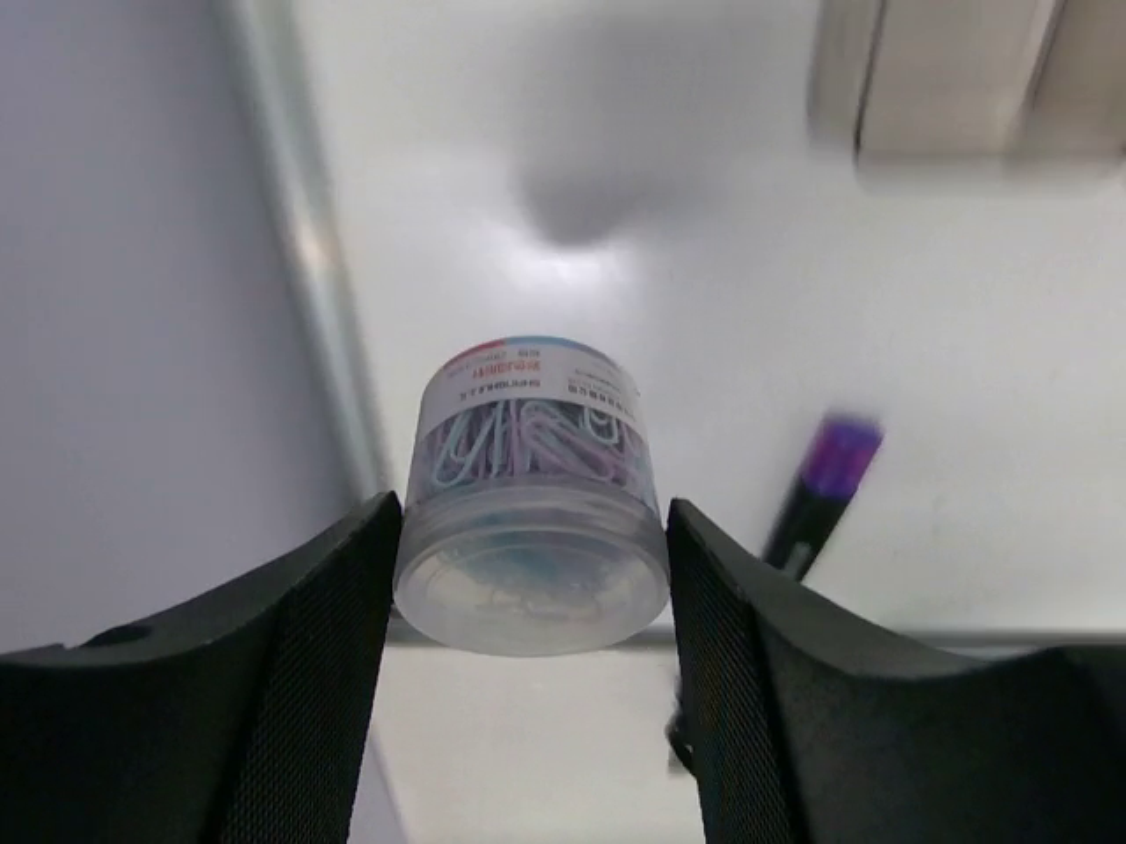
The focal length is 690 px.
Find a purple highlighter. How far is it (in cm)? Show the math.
Location: (847, 443)
Edges: (796, 481), (846, 506)
Size in pixels = √((846 - 796)² + (506 - 481)²) = 56 px
Actual size ≈ 2.6 cm
Depth = focal length · actual size / size in pixels = 690 · 2.6 / 56 = 32.0 cm
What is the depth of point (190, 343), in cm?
23.2
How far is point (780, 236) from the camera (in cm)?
28.1
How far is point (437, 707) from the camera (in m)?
0.434
